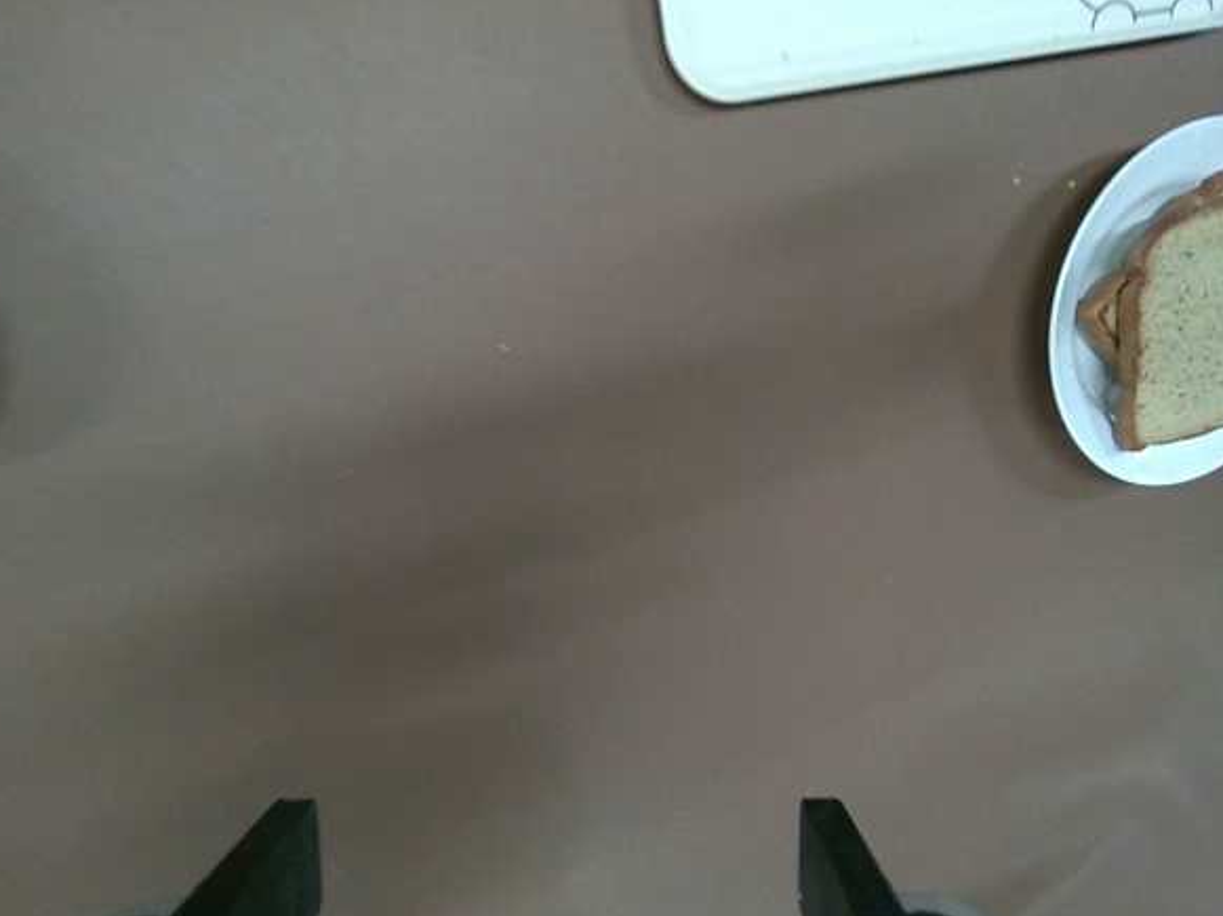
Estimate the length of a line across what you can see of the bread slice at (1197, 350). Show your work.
Actual size ≈ 13.7 cm
Edge pixels: (1197, 209), (1197, 434)
Size in pixels = 434 - 209 = 225 px
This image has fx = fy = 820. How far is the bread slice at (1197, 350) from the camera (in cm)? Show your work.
Depth = focal length × actual size / size in pixels = 820 × 13.7 / 225 = 49.9 cm
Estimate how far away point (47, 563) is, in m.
0.391
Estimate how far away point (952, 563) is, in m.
0.540
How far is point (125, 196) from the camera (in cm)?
36.0
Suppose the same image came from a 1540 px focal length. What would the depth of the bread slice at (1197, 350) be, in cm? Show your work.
Depth = focal length × actual size / size in pixels = 1540 × 13.7 / 225 = 93.8 cm
